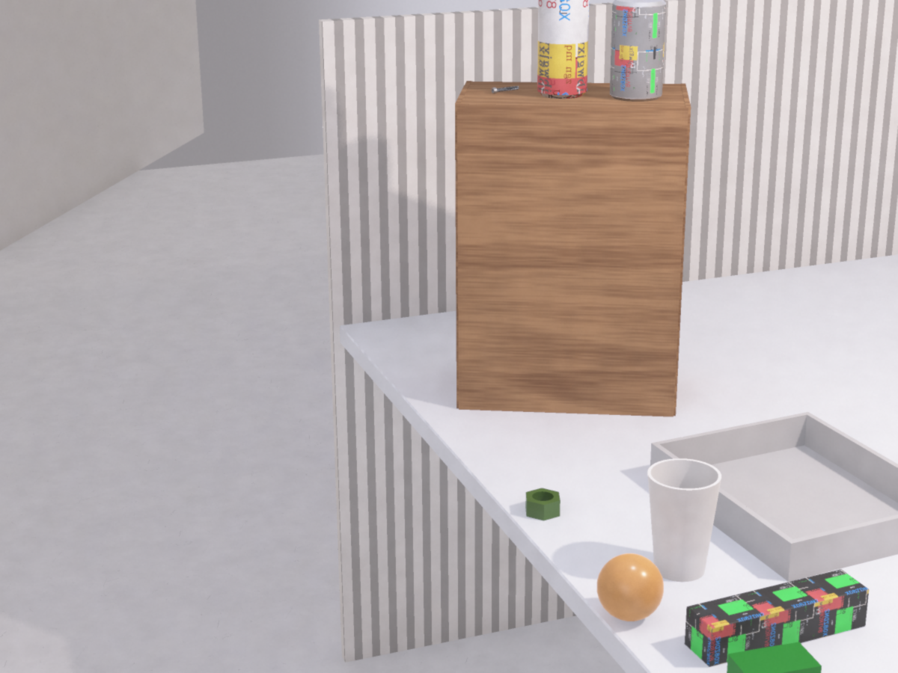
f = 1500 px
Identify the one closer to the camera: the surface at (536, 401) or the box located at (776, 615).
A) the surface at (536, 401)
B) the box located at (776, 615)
B) the box located at (776, 615)
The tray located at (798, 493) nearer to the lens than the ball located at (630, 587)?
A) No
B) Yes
A) No
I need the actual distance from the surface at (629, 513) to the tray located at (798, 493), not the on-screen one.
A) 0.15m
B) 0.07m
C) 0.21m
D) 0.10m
C) 0.21m
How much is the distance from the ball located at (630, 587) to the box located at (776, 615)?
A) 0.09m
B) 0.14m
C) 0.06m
B) 0.14m
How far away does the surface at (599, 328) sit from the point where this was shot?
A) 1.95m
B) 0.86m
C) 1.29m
A) 1.95m
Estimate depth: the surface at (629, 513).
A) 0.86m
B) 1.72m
B) 1.72m
